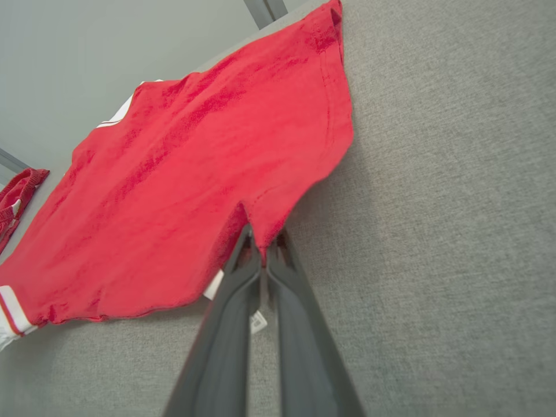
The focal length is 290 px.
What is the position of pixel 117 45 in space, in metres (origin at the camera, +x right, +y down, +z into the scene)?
(-0.394, -0.404, 0.665)

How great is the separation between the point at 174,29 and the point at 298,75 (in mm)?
567

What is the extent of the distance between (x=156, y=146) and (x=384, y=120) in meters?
0.210

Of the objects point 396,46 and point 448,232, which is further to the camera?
point 396,46

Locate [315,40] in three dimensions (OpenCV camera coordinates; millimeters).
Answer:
(33, -147, 250)

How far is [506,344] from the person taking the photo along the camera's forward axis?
115 mm

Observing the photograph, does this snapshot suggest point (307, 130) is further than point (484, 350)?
Yes

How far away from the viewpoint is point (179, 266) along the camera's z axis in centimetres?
19.2

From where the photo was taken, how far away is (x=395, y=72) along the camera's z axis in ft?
0.669

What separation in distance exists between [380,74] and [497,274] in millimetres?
151

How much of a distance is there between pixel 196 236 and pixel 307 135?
10.5 centimetres

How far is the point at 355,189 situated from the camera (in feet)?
0.564

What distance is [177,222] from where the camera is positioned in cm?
21.6

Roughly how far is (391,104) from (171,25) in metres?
0.658

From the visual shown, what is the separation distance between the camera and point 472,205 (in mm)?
141

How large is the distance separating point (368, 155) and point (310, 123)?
0.050 metres

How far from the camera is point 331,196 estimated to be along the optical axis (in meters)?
0.176

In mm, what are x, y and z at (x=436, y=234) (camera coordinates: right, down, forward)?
(76, 12, 142)

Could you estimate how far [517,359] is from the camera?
112 mm

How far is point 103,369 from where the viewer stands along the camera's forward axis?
20.3cm

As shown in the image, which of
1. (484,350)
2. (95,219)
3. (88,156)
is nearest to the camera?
(484,350)

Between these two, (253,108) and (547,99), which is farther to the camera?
(253,108)

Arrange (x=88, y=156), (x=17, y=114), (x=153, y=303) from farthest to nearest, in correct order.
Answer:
1. (x=17, y=114)
2. (x=88, y=156)
3. (x=153, y=303)
